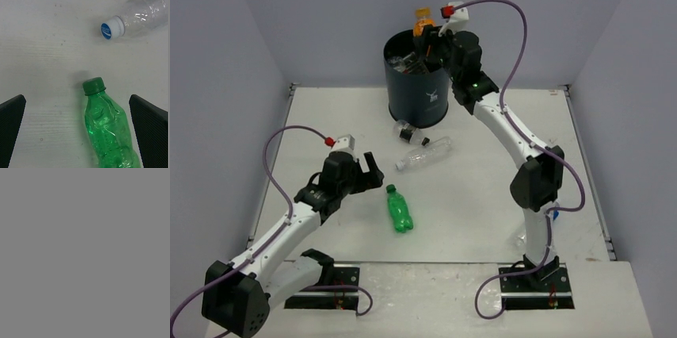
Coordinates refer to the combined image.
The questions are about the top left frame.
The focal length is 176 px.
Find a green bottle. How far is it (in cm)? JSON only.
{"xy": [109, 132], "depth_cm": 24.4}
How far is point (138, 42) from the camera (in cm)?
31.5
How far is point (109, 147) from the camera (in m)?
0.246
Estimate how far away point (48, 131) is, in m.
0.258
